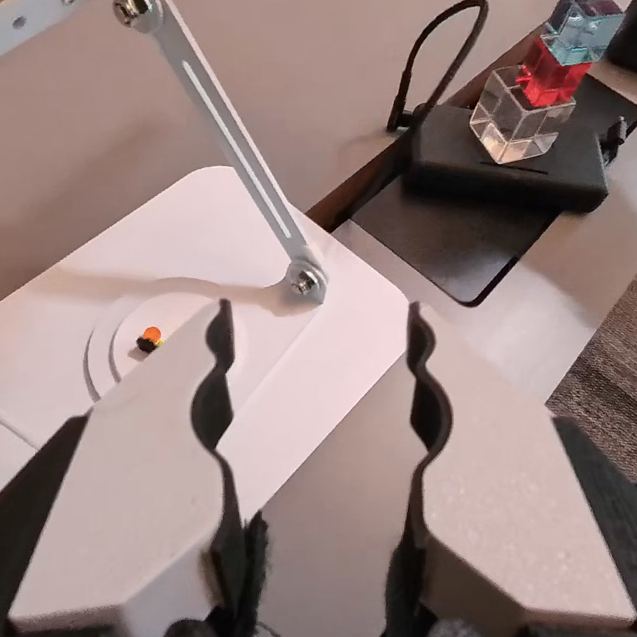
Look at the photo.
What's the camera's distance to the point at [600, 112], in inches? 15.9
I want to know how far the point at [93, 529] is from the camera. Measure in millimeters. 70
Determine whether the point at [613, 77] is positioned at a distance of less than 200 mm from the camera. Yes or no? no
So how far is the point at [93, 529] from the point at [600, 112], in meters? 0.453
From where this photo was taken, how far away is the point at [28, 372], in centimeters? 24.8
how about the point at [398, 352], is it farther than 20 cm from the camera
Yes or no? yes
